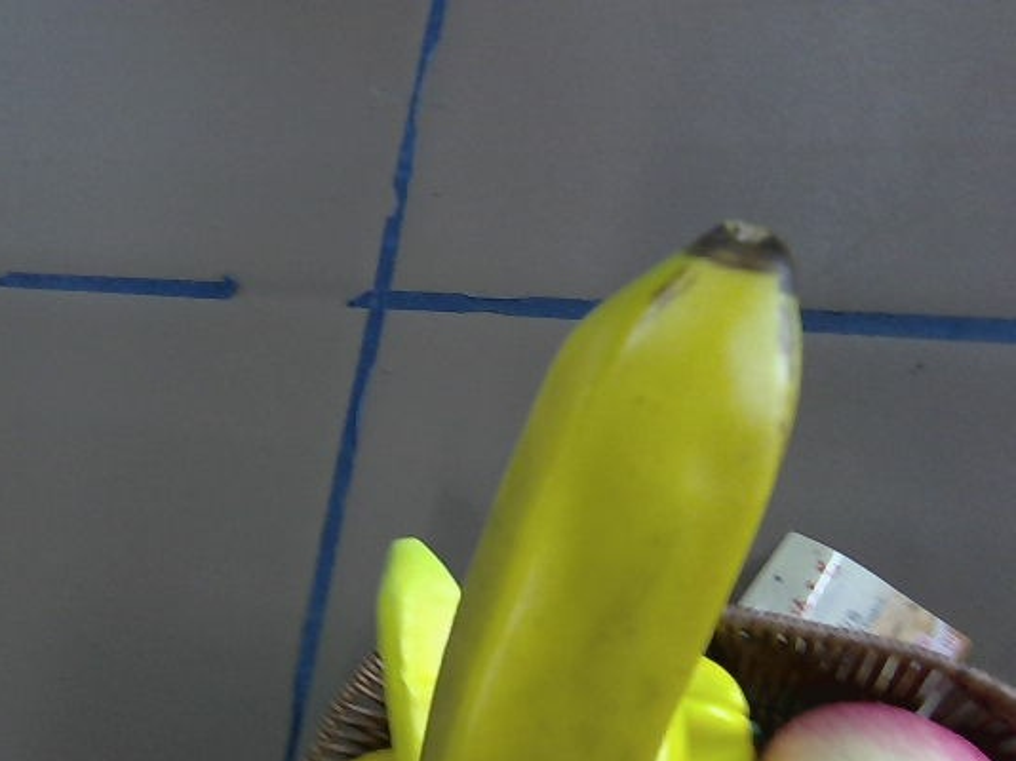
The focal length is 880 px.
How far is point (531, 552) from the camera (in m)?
0.11
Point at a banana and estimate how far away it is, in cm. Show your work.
Location: (632, 495)
Opposite edges: (485, 531), (713, 622)
Apparent size = √((713 - 485)² + (622 - 531)²) = 245 px
Physical size ≈ 3.1 cm
Depth = focal length × physical size / apparent size = 880 × 3.1 / 245 = 11.1 cm
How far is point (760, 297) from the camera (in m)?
0.11
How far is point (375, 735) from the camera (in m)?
0.37
